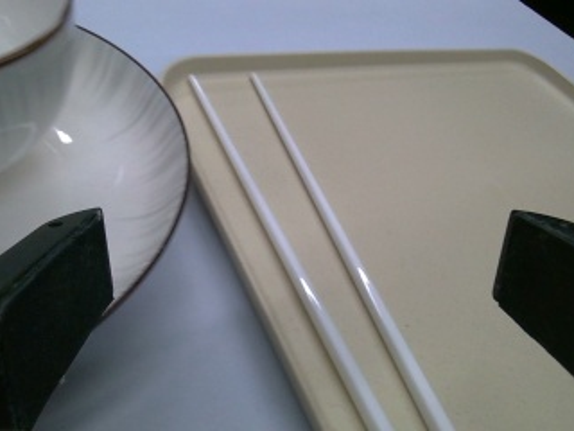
- Estimate depth: the spot at (115, 20).
- Approx. 0.241 m.
- Distance of the spot at (540, 166) from the lens?
- Approx. 0.288 m.
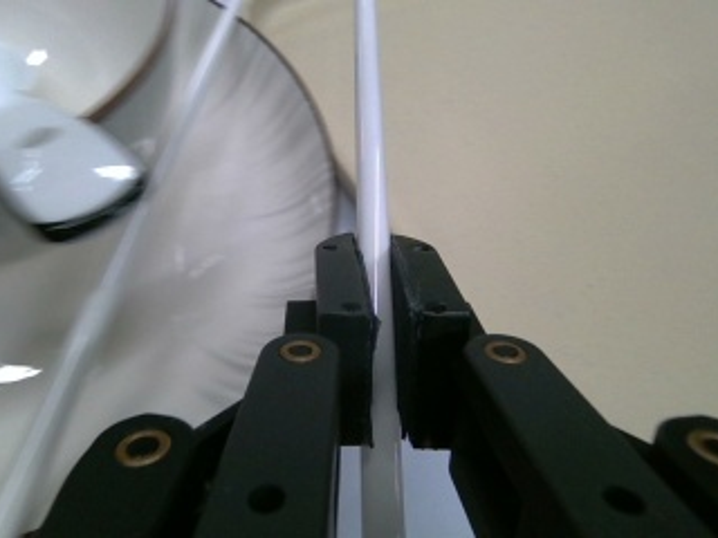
- Estimate depth: the spot at (106, 162).
- Approx. 0.068 m.
- Distance of the spot at (696, 137) from the lens?
- Approx. 0.237 m.
